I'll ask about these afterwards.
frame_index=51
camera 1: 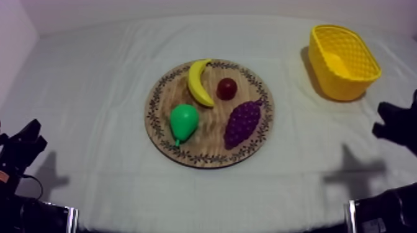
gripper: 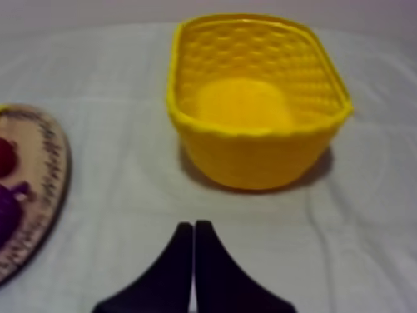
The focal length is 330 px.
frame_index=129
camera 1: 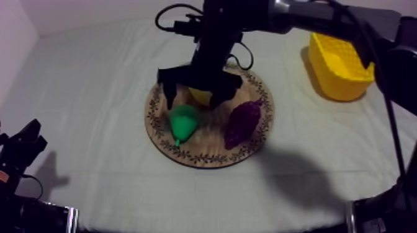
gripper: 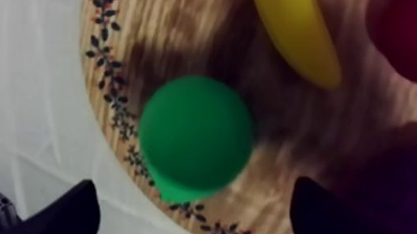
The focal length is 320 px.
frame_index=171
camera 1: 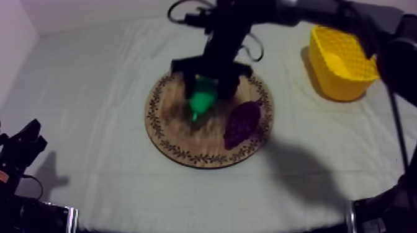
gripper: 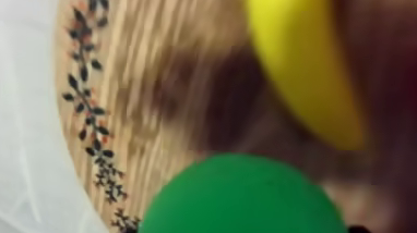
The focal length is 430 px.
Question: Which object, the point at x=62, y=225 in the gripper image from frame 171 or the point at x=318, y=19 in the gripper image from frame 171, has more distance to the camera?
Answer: the point at x=62, y=225 in the gripper image from frame 171

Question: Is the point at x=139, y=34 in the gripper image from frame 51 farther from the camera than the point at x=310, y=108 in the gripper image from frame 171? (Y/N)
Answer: Y

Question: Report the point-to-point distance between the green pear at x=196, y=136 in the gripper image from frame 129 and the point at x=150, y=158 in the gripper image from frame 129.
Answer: 2.9 centimetres

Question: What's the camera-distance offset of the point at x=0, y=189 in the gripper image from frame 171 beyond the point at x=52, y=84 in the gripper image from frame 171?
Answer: 6.2 centimetres

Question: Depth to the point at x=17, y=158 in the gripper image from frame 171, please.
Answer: 29.1 centimetres

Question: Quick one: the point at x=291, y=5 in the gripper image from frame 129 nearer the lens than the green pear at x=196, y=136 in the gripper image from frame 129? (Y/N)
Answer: Y

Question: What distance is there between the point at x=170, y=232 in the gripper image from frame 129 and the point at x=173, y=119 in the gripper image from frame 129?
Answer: 14.7 centimetres

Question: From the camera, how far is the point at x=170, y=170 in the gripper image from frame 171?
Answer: 23.1 centimetres

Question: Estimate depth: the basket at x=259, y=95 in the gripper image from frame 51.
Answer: 45.8 centimetres

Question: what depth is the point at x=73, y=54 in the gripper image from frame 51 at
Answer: 54.4 centimetres

